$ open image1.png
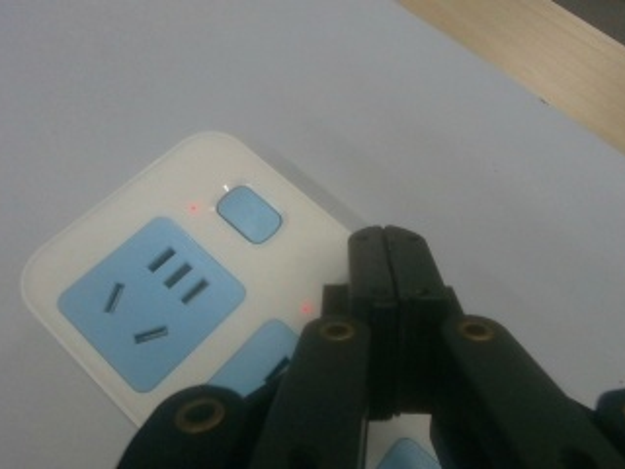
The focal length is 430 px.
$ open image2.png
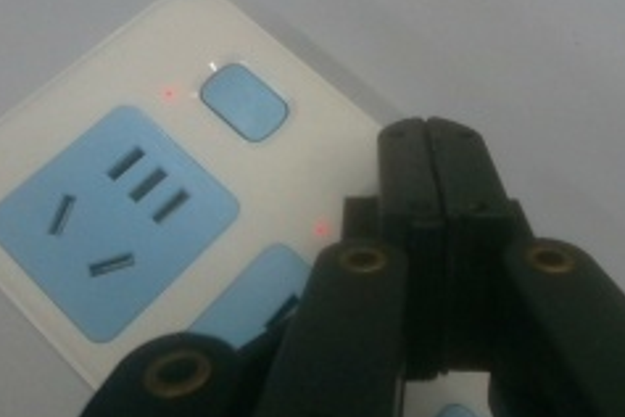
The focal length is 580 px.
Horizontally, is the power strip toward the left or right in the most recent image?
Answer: Left.
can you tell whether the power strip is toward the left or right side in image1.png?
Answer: Left.
